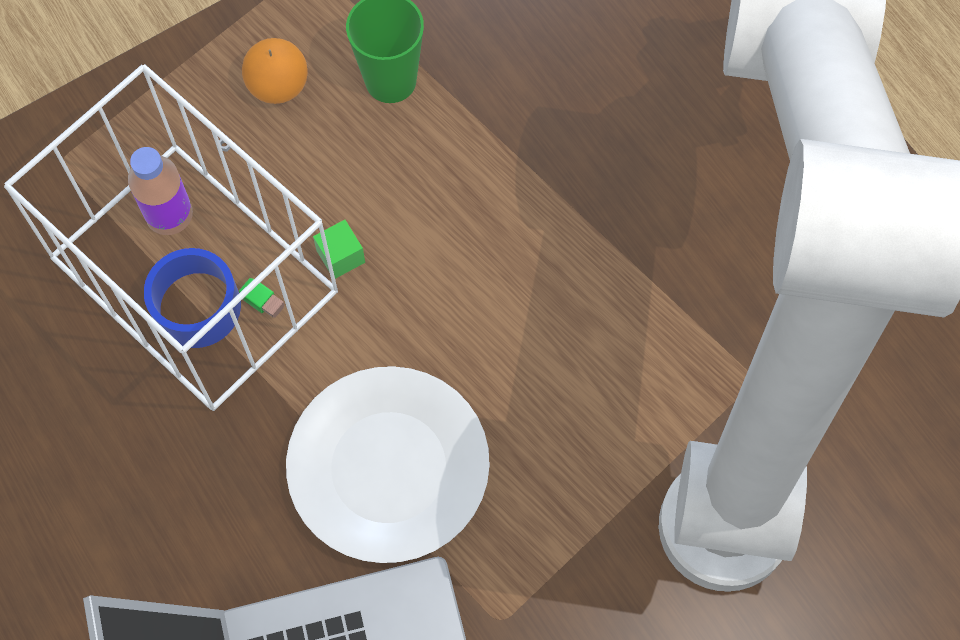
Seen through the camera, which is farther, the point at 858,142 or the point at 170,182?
the point at 170,182

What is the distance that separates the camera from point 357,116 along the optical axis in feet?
5.599

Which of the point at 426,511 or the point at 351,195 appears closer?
the point at 426,511

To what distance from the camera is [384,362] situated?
5.262 ft

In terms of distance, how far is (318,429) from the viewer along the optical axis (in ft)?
5.133

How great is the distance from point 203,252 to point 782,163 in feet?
2.042

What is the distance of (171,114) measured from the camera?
1.708m

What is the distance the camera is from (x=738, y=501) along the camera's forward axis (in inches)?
52.96

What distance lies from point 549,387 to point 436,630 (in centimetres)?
27.3

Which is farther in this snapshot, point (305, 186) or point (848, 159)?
point (305, 186)

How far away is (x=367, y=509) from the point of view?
1.544 meters

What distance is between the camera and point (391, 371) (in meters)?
1.580

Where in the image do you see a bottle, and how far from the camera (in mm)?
(159, 192), 1572 mm

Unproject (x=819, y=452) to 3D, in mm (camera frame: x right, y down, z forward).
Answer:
(340, 133, 1569)

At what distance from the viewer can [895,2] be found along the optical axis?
2719 millimetres

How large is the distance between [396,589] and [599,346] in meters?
0.325

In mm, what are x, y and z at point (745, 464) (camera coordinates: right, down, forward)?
(216, 118, 1276)

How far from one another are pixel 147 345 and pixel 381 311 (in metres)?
0.242
